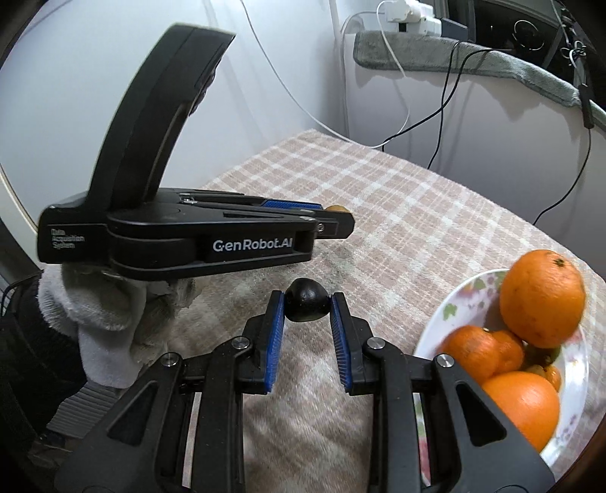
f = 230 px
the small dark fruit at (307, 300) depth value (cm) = 11.5
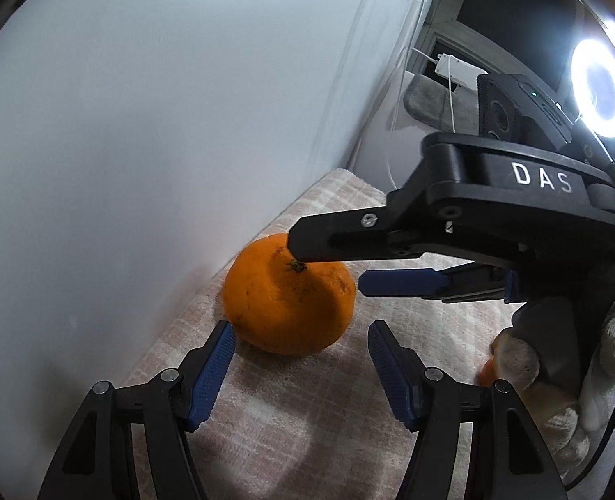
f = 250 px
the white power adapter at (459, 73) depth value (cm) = 31.8
